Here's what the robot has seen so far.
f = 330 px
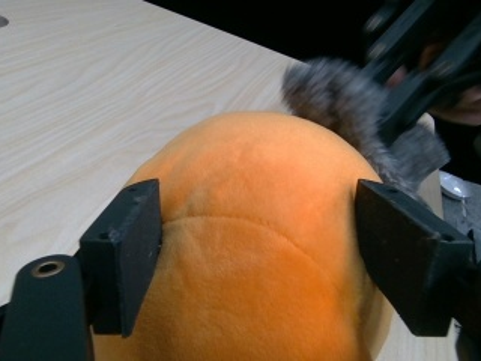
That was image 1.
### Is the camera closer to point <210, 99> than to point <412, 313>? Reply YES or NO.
NO

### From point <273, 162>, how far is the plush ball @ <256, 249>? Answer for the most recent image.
~2.5 cm

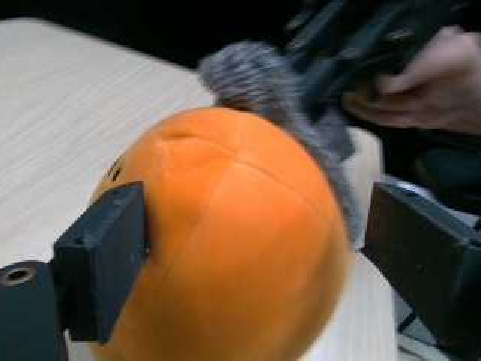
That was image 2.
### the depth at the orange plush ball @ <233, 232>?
~8.8 cm

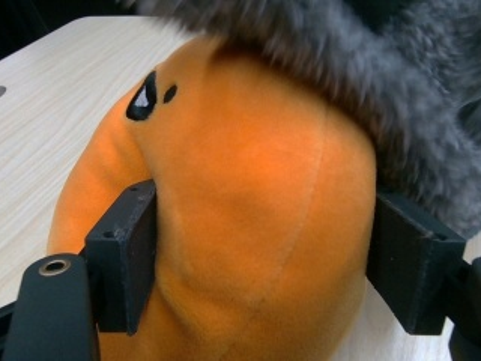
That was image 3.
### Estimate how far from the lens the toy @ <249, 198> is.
~7.0 cm

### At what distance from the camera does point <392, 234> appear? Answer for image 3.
~7.8 cm

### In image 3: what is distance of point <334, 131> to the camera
~7.4 cm

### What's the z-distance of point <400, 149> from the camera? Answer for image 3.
~8.9 cm

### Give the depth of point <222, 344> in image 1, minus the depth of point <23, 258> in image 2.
-11.6 cm

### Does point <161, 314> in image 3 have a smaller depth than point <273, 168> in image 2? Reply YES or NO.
YES

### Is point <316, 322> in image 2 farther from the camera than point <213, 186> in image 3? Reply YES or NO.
YES

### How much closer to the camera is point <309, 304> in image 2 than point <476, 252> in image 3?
4.8 cm

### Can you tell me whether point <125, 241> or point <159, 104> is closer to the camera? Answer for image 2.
point <125, 241>

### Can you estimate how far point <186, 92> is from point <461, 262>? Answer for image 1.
~30.8 cm

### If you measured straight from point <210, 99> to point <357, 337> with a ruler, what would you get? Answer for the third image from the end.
~28.8 cm

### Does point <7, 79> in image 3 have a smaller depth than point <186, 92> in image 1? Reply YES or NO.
NO

